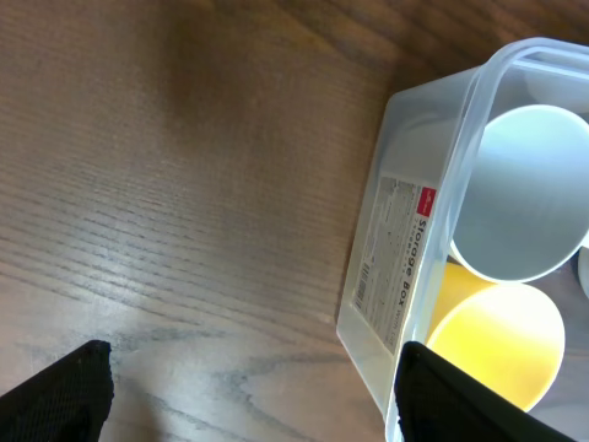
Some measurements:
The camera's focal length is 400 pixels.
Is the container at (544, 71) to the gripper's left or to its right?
I'd say right.
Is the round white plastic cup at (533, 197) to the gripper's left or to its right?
I'd say right.
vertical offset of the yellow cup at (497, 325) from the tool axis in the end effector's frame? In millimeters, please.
The gripper should go 63 mm down.
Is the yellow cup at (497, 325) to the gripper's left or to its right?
I'd say right.
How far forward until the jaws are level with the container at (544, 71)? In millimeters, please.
It's 93 mm.
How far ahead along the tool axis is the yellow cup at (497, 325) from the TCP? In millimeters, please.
85 mm forward.
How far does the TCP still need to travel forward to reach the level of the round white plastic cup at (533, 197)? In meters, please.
Something like 0.12 m.
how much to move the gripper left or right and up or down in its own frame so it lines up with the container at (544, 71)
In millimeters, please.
You'd move 115 mm right and 57 mm up.
